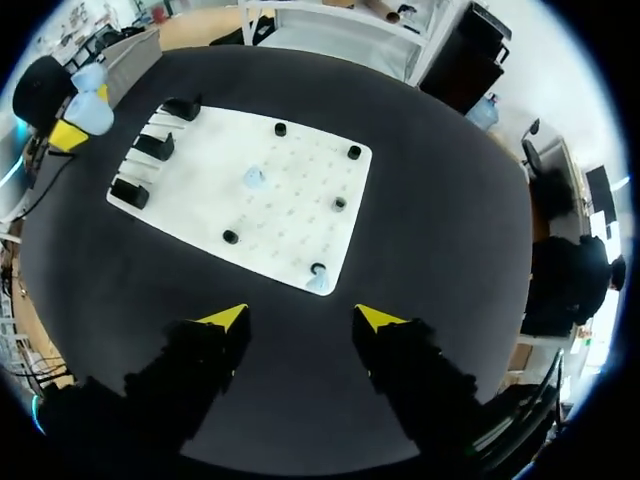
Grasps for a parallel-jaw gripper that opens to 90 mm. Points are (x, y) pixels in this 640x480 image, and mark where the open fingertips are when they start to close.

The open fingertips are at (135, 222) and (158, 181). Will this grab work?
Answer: Yes

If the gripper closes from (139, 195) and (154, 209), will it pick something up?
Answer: Yes

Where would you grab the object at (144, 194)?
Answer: [[137, 221], [158, 184]]

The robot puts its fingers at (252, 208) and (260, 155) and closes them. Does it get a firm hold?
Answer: Yes

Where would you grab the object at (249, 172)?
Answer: [[251, 197], [254, 164]]

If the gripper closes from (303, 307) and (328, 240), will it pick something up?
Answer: No

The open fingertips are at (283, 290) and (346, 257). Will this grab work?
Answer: Yes

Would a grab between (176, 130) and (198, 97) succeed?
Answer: Yes

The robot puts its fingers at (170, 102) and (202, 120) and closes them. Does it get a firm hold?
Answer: Yes

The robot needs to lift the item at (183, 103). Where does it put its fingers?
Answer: [[174, 126], [192, 100]]

